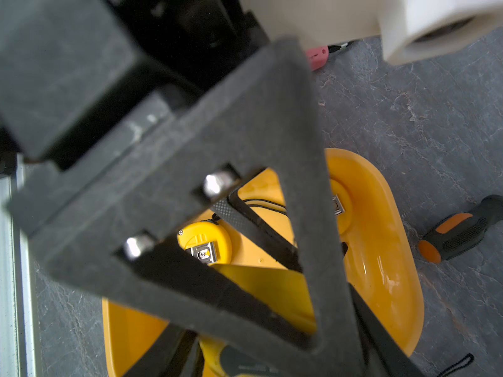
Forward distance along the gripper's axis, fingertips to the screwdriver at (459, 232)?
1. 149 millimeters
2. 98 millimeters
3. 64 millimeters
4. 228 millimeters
2.
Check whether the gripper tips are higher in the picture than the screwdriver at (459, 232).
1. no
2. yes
1.
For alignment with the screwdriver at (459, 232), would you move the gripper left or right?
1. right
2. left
1.
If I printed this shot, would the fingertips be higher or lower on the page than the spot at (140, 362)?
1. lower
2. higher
2.
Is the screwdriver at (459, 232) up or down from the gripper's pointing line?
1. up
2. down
2.
